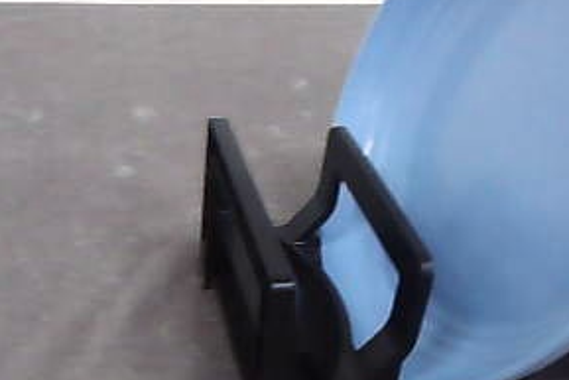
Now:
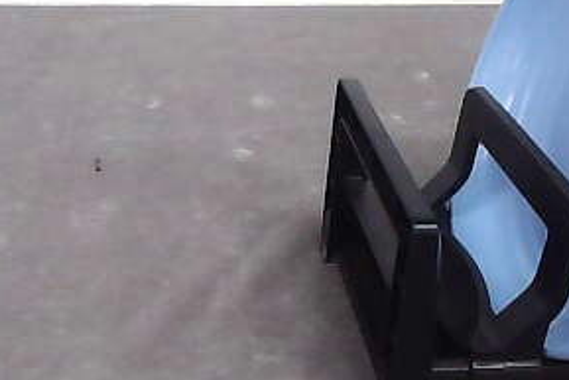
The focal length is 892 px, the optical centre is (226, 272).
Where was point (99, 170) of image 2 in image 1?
out of view
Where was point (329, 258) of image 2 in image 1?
[207, 285]
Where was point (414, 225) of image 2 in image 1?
[272, 283]
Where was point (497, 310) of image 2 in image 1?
[357, 345]
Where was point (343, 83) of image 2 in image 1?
[213, 124]
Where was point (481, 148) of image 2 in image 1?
[343, 185]
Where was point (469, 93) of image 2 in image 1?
[332, 131]
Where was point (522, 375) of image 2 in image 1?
out of view
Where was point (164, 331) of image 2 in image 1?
[44, 370]
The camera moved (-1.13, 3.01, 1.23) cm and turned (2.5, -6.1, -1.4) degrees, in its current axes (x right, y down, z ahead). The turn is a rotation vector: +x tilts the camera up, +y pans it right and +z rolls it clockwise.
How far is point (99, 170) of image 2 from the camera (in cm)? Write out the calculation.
In image 1: out of view, so can't triangulate
Estimated depth ≈ 46.4 cm
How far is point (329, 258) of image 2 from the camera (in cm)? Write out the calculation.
In image 1: (207, 285)
Lens distortion: small
Corrected for the turn = (207, 285) rotated by (-2.5, 6.1, 1.4) degrees = (301, 325)
Disparity in y = 325 - 258 = 67 px
Pixels from centre = 325 - 272 = 53 px
Depth = (focal length · move down - pixels from centre · move ahead) / disparity = (892 · 3.01 - 53 · 1.23) / 67 = (2684.92 - 65.19) / 67 = 2619.73 / 67 = 39.1 cm
